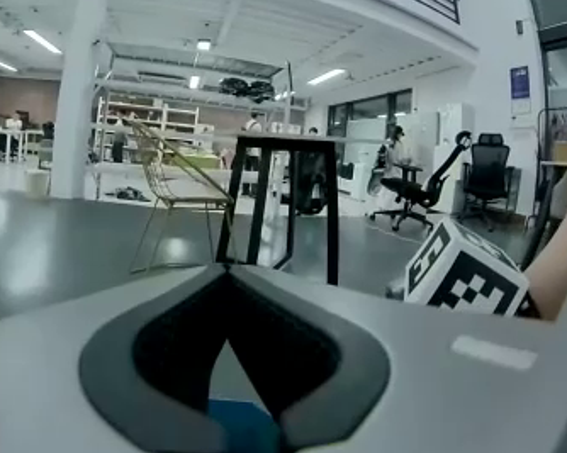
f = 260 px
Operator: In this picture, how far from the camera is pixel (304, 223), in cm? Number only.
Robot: 245.7
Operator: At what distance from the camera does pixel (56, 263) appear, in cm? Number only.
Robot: 93.8
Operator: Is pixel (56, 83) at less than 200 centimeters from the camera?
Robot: nope
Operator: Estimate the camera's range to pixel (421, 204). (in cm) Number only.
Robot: 251.9
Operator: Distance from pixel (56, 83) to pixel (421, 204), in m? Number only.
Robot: 7.087
